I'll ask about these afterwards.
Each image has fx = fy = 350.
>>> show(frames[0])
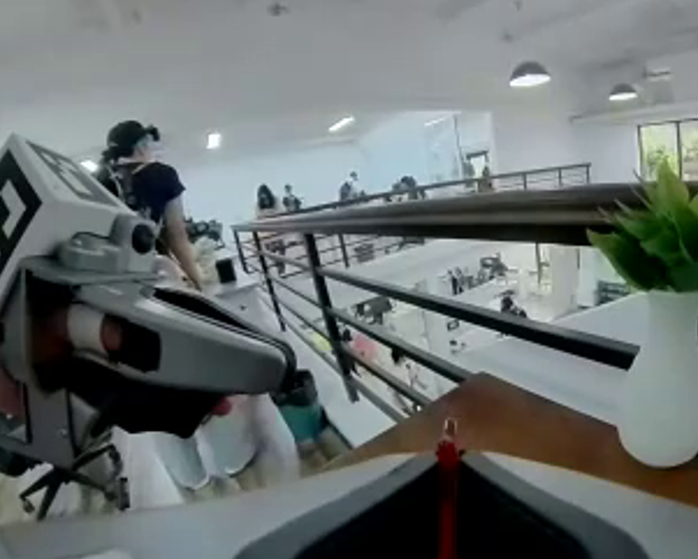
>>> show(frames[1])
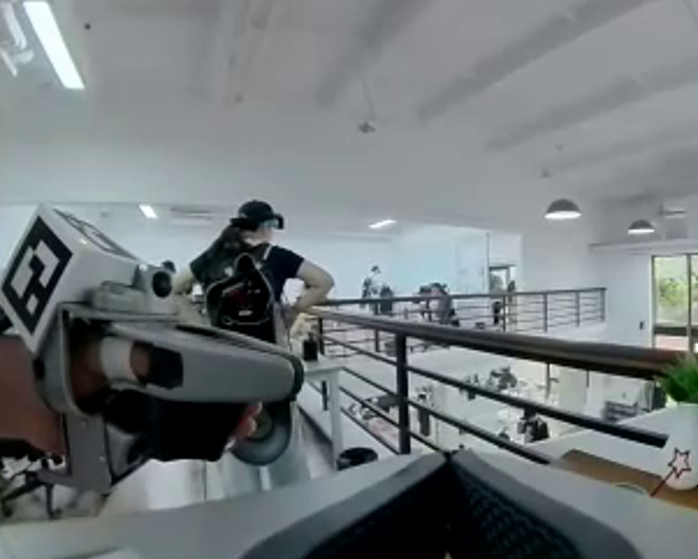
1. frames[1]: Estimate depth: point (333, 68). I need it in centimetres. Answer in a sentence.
That's 405 centimeters.
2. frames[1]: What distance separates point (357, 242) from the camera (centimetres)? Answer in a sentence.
It's roughly 698 centimeters from the lens.
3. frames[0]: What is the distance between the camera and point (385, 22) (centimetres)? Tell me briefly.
About 475 centimeters from the camera.
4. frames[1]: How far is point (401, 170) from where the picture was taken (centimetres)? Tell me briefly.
About 584 centimeters.
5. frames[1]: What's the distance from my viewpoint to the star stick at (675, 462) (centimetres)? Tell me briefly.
Around 49 centimeters.
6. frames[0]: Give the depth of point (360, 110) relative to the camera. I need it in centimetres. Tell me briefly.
Estimated at 530 centimeters.
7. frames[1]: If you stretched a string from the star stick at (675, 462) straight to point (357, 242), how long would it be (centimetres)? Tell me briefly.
approx 660 centimeters
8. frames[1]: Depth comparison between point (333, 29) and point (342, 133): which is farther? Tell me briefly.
Probably point (342, 133).
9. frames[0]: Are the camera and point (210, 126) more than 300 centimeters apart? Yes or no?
yes
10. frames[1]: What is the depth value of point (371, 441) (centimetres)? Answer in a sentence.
The depth is 233 centimeters.
